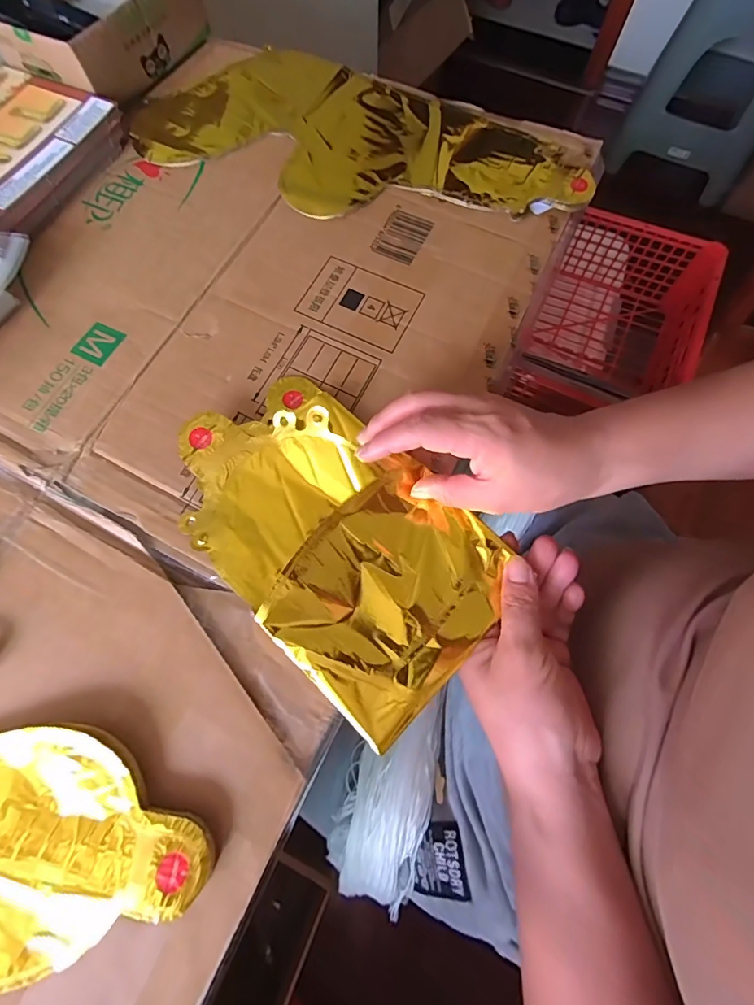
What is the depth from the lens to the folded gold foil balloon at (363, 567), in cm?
30.2
